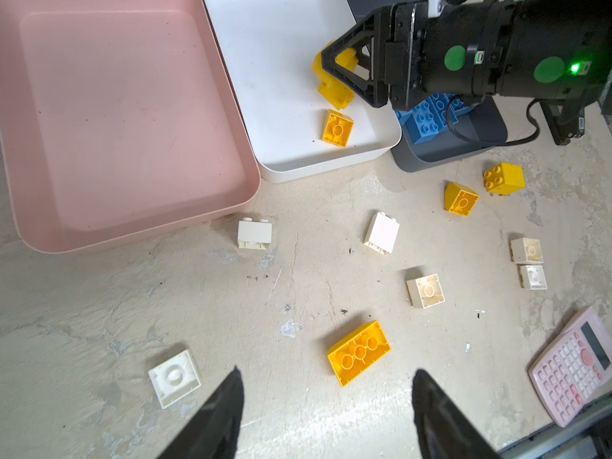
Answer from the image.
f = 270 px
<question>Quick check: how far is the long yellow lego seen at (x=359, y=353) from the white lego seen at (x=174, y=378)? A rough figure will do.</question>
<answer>169 millimeters</answer>
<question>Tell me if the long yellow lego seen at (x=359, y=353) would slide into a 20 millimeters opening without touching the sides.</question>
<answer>no</answer>
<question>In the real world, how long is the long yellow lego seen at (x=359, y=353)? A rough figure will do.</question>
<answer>64 millimeters</answer>
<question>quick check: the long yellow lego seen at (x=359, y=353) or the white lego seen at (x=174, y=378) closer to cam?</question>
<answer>the white lego</answer>
